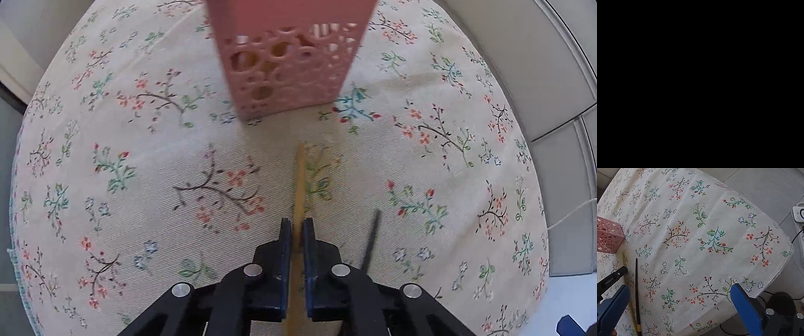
Pixel (760, 273) sits 0.164 m from the camera.
Depth-wise, of pixel (641, 322) and pixel (774, 288), the nearer is pixel (641, 322).
The direct distance between pixel (760, 273) and pixel (774, 288) works out to 0.287 m.
Straight-line distance, pixel (641, 322) to pixel (721, 197): 0.309 m.
